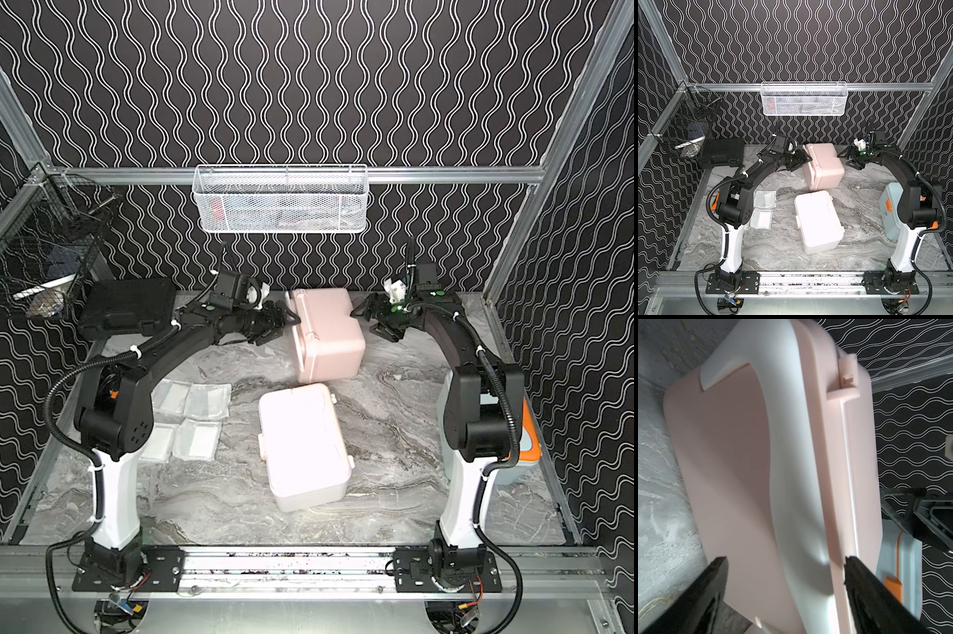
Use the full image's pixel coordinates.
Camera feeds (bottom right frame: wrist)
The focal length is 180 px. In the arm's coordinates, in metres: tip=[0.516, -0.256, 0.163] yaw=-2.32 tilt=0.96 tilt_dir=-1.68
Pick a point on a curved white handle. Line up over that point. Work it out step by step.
Curved white handle: at (785, 455)
Going straight down, the gripper lands at: (788, 568)
Gap right in the picture ~ -0.010 m
Gap up in the picture ~ 0.056 m
Picture right, in the arm's axes = (cos(yaw), sin(yaw)) = (cos(-2.32), sin(-2.32)) = (-0.681, -0.732)
Picture up, in the arm's axes = (-sin(yaw), cos(yaw)) = (0.732, -0.681)
Move = gap right * picture right + gap up * picture up = -0.010 * (-0.681, -0.732) + 0.056 * (0.732, -0.681) = (0.048, -0.031) m
Goal = tip + move = (0.516, -0.256) + (0.048, -0.031) = (0.564, -0.287) m
Length of the move = sqrt(0.048**2 + (-0.031)**2) = 0.057 m
Lined up before moving (within 0.02 m)? 0.057 >= 0.02, so no
